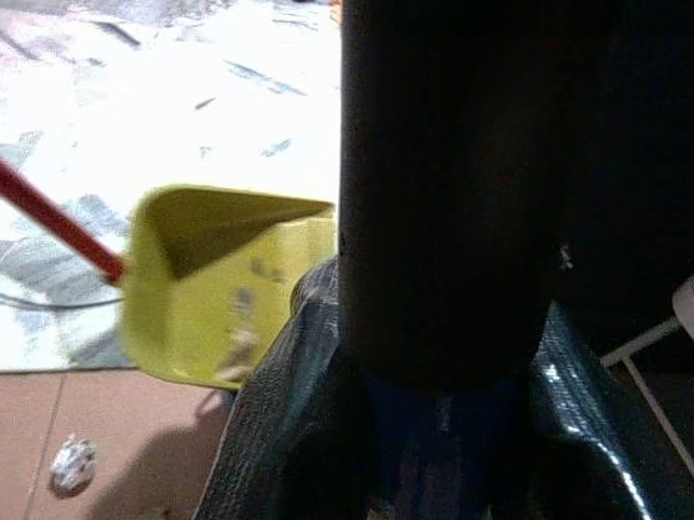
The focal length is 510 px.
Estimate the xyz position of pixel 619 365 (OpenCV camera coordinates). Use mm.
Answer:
(478, 186, 877)

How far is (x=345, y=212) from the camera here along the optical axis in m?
0.058

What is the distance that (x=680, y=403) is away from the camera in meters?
0.846

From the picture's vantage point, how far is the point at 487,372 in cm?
5.9

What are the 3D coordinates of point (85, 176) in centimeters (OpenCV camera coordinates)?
(-61.3, -19.7, 121.6)

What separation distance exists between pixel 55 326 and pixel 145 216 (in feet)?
1.801

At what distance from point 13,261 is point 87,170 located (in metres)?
0.303

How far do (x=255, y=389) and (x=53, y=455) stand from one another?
920 mm

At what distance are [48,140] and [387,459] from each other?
1.457 meters

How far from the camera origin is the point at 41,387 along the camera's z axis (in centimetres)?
87.7

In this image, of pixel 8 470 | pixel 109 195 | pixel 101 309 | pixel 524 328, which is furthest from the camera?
pixel 109 195

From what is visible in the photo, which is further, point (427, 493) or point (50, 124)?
point (50, 124)

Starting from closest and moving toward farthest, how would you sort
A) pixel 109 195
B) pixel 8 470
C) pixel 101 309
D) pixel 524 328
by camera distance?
1. pixel 524 328
2. pixel 8 470
3. pixel 101 309
4. pixel 109 195

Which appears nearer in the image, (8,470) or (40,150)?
(8,470)

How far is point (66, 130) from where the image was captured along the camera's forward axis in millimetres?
1316

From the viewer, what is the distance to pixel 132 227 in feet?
1.680

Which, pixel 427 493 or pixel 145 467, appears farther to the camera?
pixel 145 467

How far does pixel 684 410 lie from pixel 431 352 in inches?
38.93

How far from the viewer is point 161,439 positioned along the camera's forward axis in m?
0.854

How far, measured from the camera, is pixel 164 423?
872 millimetres

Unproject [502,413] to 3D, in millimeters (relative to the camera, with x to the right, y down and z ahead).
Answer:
(19, 19, 62)

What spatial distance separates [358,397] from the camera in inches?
2.45

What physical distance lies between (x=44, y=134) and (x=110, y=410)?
79.5cm
